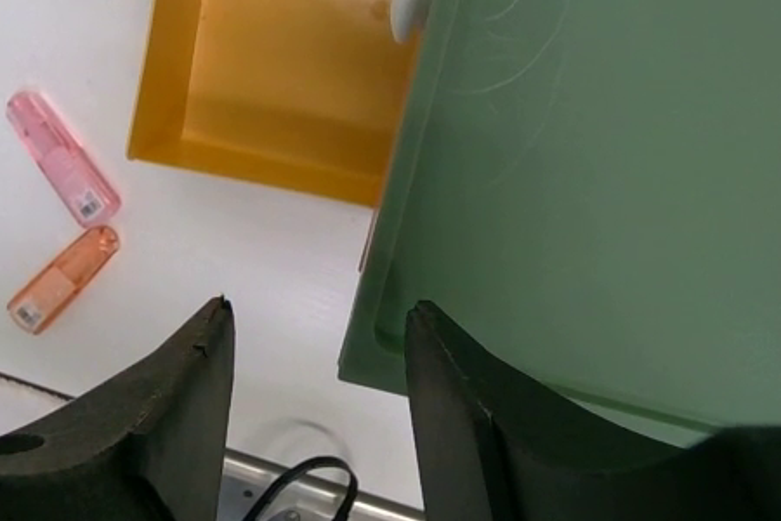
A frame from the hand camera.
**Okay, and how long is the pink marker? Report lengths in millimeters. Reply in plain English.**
The maximum extent of the pink marker is roughly 86 mm.

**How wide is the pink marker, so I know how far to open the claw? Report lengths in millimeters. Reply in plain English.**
For the pink marker, the width is 26 mm.

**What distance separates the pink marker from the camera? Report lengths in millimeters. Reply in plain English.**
Looking through the camera, the pink marker is about 385 mm away.

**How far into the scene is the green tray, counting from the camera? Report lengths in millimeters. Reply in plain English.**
The green tray is at a depth of 151 mm.

